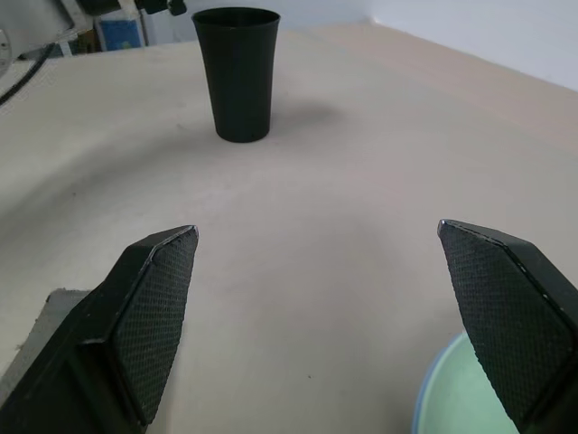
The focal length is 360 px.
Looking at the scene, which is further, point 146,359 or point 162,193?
point 162,193

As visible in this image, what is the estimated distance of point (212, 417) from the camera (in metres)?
0.174

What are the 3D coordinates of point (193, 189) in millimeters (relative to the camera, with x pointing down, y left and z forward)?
(-24, 82, 318)

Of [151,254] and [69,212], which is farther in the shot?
[69,212]

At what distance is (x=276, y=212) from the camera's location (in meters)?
0.295

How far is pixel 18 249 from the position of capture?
261mm

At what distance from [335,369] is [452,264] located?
118 millimetres

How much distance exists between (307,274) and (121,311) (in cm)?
18.9

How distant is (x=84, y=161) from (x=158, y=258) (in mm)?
329

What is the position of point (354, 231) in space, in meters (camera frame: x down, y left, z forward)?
(0.012, -0.053, 0.276)

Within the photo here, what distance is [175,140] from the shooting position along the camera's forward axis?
38.2cm

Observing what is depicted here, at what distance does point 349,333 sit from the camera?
20.8 centimetres

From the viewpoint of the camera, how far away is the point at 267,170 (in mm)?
343

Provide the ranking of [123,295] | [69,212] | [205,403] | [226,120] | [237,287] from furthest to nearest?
[226,120], [69,212], [237,287], [205,403], [123,295]

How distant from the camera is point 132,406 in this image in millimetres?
64

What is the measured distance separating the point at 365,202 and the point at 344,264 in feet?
0.247

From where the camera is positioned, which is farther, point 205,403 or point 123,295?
point 205,403

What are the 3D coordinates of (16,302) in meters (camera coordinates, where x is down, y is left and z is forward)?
(0.054, 0.170, 0.224)

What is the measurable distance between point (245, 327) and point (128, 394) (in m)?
0.153

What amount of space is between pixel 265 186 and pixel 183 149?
10.8 cm

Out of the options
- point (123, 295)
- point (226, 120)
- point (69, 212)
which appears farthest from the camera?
point (226, 120)

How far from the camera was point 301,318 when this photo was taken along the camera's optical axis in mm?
216

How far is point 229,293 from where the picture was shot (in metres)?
0.231
